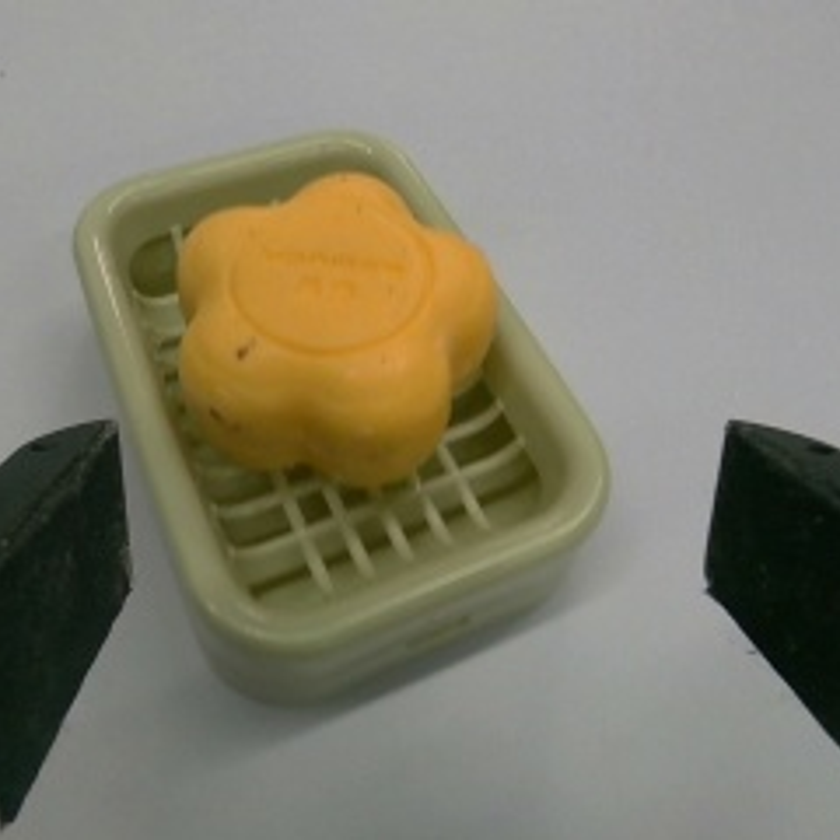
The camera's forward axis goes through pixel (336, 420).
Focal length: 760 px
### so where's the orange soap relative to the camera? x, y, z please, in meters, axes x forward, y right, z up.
(0.137, 0.000, 0.017)

